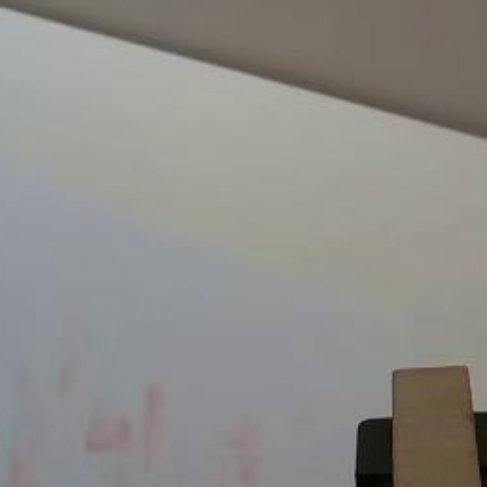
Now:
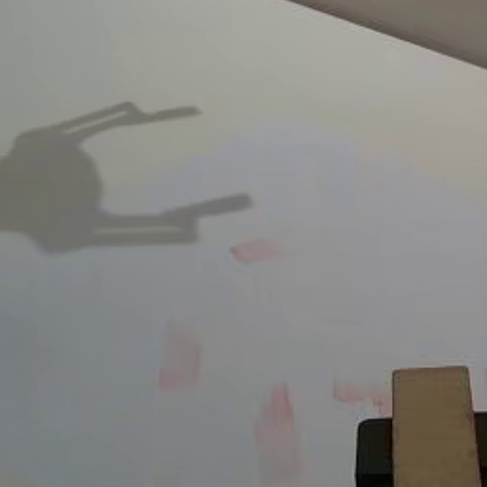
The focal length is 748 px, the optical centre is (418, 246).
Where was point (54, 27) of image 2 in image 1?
out of view
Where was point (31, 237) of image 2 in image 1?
out of view
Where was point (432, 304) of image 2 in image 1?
out of view
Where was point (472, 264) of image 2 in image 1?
[54, 251]
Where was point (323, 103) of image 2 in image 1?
out of view
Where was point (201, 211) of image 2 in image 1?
out of view
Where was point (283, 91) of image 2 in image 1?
out of view
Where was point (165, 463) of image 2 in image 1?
out of view
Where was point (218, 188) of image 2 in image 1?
out of view
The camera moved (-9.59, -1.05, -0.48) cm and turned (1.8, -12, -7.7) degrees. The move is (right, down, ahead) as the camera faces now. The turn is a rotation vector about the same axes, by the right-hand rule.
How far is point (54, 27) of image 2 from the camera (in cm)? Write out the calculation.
Same point in image 1: out of view, so can't triangulate
Estimated depth ≈ 45.2 cm
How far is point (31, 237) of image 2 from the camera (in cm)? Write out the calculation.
Same point in image 1: out of view, so can't triangulate
Estimated depth ≈ 30.0 cm
